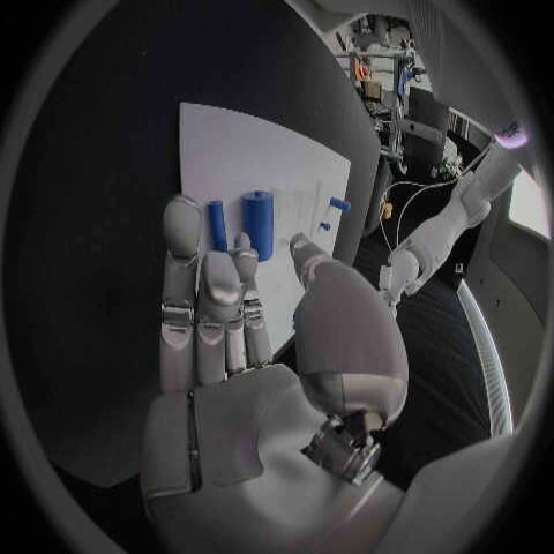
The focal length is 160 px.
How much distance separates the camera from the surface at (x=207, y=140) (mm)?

111mm

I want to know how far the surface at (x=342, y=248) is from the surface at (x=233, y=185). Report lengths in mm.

453mm

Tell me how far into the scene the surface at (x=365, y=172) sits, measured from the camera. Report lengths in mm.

440mm

